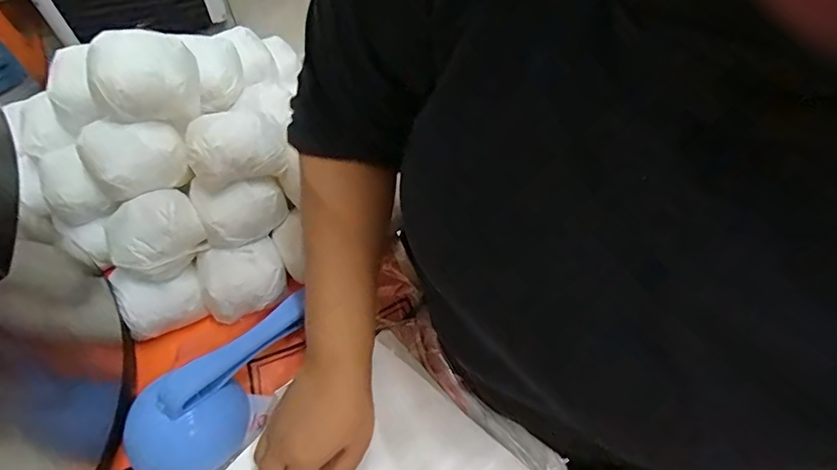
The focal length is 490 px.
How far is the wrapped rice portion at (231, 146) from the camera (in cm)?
45.8
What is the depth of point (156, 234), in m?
0.42
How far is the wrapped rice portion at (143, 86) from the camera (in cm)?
44.0
